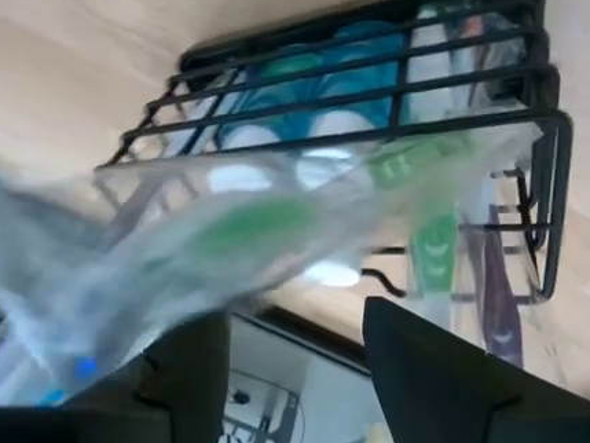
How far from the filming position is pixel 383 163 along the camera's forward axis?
0.400 ft

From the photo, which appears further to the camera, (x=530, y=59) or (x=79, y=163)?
(x=79, y=163)

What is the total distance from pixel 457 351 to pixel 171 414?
0.048m

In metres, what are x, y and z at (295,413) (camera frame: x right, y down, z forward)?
(-0.005, 1.167, 2.681)

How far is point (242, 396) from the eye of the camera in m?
2.839

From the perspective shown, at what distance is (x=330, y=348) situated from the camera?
388 mm

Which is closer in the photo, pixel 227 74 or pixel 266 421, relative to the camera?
pixel 227 74

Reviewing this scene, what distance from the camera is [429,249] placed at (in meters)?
0.129

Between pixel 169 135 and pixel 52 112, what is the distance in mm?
167

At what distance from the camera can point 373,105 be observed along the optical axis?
139mm

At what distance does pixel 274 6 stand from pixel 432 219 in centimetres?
13.4

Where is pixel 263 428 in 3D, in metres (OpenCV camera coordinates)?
(-0.212, 1.362, 2.875)

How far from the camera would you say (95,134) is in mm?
291

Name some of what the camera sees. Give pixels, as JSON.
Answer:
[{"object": "wrapped toothbrush", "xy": [264, 237]}]

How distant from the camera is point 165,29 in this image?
0.740 feet

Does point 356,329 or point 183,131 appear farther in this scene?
point 356,329

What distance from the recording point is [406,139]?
12.0 cm

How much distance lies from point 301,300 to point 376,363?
276 millimetres
